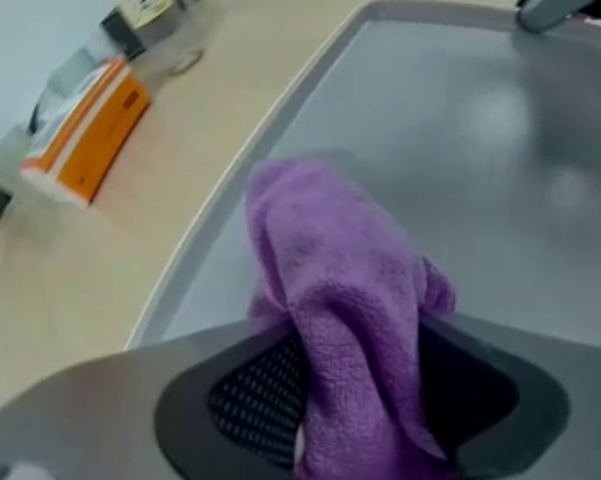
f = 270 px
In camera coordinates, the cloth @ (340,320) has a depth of 3.3 in.
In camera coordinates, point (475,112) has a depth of 5.2 in.
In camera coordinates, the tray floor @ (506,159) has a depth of 4.6 in.
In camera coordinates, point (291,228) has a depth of 3.9 in.
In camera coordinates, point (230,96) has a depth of 10.0 in.
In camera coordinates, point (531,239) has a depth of 4.0 in.
